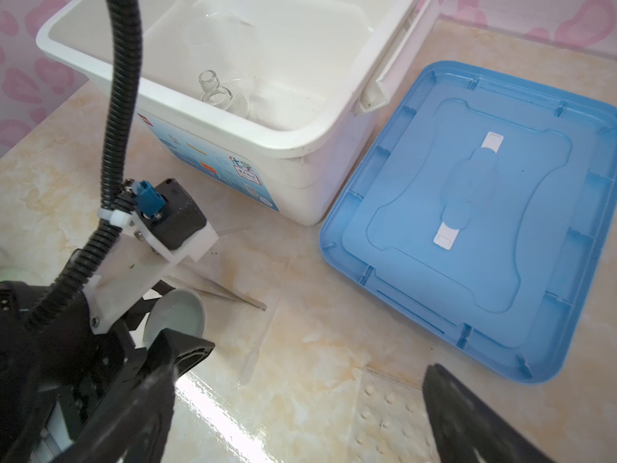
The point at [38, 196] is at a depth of 39.4 cm.
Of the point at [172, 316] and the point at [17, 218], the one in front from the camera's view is the point at [172, 316].
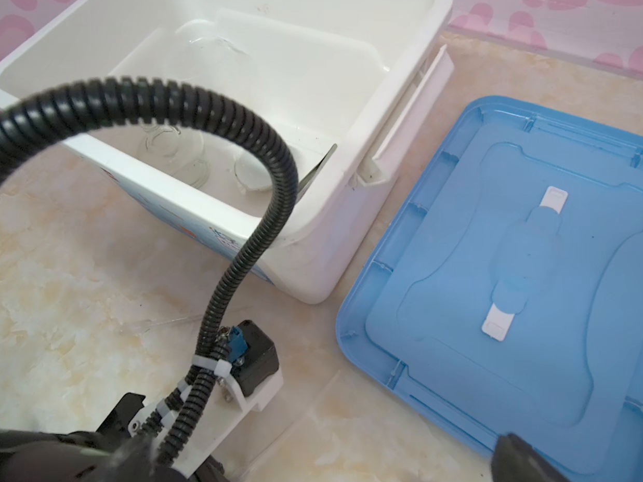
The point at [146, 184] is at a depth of 20.8 cm.
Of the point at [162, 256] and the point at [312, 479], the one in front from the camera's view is the point at [312, 479].
